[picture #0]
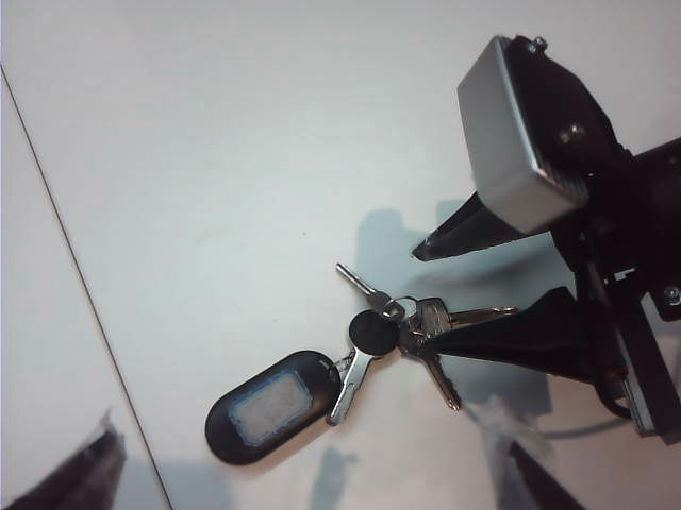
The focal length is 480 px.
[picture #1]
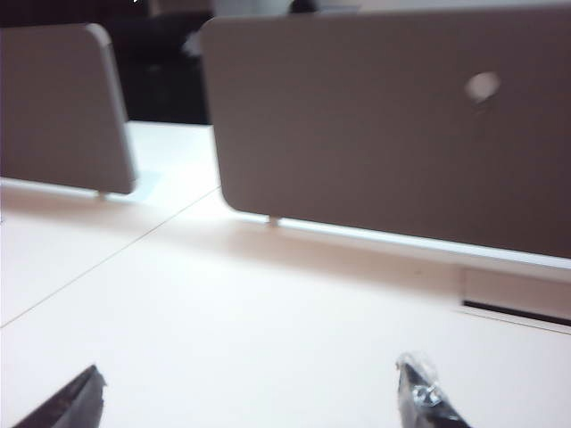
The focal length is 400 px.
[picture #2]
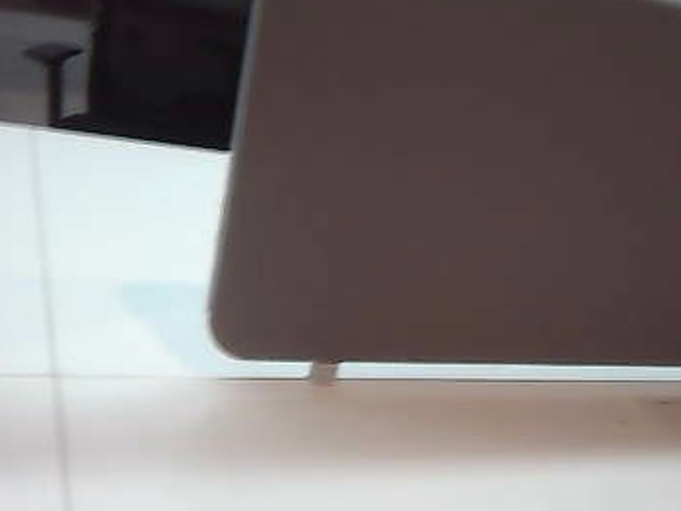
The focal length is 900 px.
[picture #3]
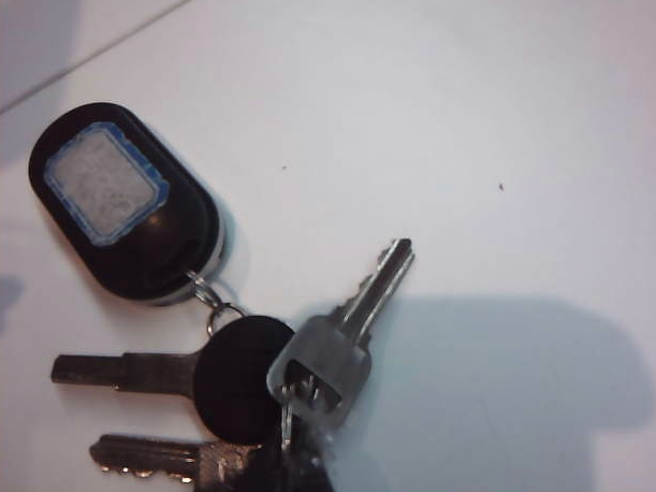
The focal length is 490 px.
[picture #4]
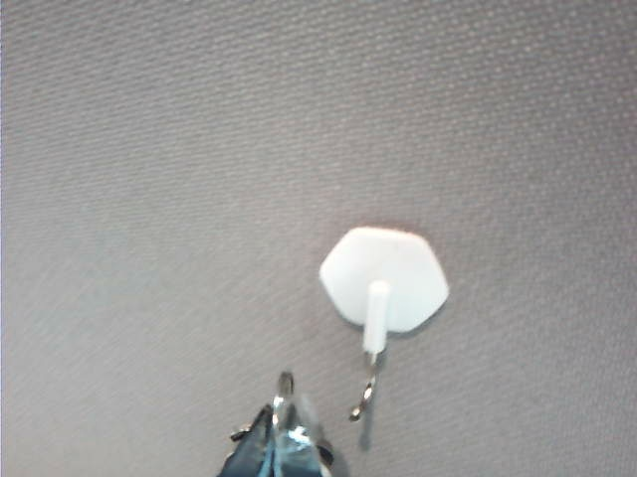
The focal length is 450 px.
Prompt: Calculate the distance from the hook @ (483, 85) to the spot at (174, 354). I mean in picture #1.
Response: 493 mm.

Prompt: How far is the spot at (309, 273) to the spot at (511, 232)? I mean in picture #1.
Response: 291 mm.

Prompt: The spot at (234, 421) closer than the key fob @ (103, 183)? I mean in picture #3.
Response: Yes.

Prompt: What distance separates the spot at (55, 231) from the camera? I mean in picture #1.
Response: 741 mm.

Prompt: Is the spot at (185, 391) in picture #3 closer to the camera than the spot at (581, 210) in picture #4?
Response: No.

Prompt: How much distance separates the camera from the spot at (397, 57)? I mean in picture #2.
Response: 646 mm.

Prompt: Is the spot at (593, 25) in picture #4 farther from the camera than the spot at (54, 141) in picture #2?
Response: No.

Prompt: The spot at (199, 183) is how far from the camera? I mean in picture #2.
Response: 1225 mm.

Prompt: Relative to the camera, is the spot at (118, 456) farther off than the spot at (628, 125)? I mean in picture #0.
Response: No.

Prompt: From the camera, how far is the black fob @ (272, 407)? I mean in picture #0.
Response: 232 mm.

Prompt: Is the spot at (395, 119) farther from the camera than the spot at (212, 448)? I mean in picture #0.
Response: Yes.

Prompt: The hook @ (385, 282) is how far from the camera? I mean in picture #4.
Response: 114 mm.

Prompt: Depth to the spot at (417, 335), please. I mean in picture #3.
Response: 118 mm.

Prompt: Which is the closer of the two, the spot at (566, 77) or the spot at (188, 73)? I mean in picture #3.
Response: The spot at (566, 77).

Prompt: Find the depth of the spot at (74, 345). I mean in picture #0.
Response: 250 mm.

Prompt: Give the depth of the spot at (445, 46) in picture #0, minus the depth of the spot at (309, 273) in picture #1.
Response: -194 mm.

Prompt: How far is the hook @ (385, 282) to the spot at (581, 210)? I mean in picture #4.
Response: 46 mm.

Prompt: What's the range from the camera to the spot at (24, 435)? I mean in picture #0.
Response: 228 mm.

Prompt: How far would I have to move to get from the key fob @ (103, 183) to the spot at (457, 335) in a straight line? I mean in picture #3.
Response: 100 mm.

